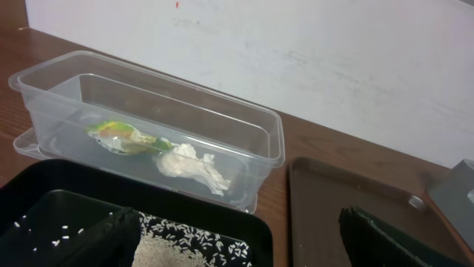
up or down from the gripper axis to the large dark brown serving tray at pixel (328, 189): down
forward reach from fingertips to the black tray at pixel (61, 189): 14.5 centimetres
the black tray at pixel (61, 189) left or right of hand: left
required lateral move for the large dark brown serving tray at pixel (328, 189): right
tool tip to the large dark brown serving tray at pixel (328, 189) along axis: 26.7 centimetres
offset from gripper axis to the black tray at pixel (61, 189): left: 20.2 centimetres; down: 10.5 centimetres
